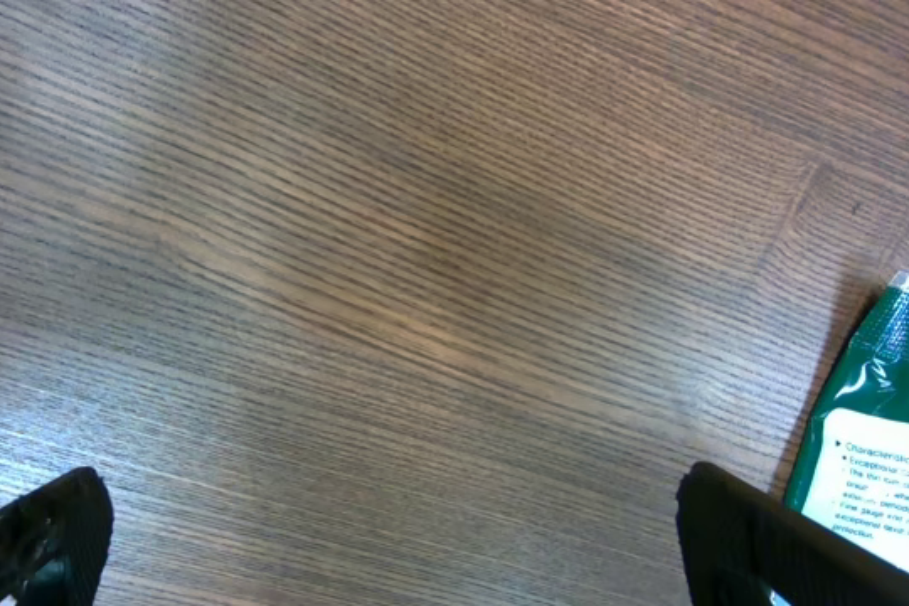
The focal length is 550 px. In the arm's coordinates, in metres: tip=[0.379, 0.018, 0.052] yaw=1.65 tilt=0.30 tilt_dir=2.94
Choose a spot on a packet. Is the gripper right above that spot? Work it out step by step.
Packet: pixel (859, 487)
Going straight down, the gripper lands at: (374, 383)
Gap right in the picture: about 0.162 m
Gap up in the picture: about -0.041 m
Picture right, in the arm's axes = (cos(yaw), sin(yaw)) = (cos(1.65), sin(1.65)) = (-0.079, 0.997)
Picture up, in the arm's axes = (-sin(yaw), cos(yaw)) = (-0.997, -0.079)
Move = gap right * picture right + gap up * picture up = 0.162 * (-0.079, 0.997) + (-0.041) * (-0.997, -0.079) = (0.028, 0.165) m
Target = tip + move = (0.379, 0.018) + (0.028, 0.165) = (0.407, 0.183) m
Distance to move = sqrt(0.028^2 + 0.165^2) = 0.167 m
Lined up (within 0.02 m)? 0.167 >= 0.02, so no
